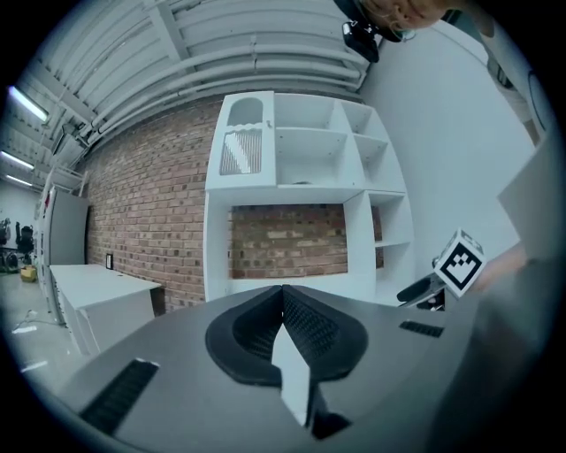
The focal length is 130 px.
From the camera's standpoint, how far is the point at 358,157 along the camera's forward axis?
22.57 inches

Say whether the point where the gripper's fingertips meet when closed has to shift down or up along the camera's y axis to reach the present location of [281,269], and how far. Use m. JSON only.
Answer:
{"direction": "down", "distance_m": 0.229}

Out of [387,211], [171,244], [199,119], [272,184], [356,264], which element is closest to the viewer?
[272,184]

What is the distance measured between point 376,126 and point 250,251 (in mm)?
1183

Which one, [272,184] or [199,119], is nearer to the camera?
[272,184]

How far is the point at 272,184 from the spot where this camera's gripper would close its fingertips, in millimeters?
457

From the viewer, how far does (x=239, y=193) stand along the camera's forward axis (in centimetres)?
58.1

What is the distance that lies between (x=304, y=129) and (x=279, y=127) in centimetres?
12.4

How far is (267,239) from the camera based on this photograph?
810mm

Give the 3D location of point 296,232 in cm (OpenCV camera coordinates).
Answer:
(9.5, 5.6, 82.1)

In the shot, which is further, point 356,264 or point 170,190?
point 170,190

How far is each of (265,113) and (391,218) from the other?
36.45 inches

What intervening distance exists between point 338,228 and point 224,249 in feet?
2.309

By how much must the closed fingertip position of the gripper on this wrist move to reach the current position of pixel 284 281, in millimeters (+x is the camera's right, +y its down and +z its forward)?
(8, 274, 597)

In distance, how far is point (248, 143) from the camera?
552mm

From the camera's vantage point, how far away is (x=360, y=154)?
0.758 meters

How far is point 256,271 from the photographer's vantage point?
2.559 feet

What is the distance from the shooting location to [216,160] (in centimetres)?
52.7

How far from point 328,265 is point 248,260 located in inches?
19.86

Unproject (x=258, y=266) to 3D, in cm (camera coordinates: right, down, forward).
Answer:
(-13.8, 26.6, 78.4)

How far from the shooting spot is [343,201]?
0.741 metres

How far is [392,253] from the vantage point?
663mm

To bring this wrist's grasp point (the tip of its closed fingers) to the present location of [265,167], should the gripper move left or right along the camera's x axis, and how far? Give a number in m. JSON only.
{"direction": "left", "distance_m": 0.072}

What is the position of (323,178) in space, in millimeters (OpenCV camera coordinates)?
(268, -288, 809)

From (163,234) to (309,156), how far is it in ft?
3.825

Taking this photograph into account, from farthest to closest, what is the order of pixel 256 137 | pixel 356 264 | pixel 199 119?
pixel 199 119, pixel 356 264, pixel 256 137

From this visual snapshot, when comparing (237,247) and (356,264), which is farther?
(237,247)
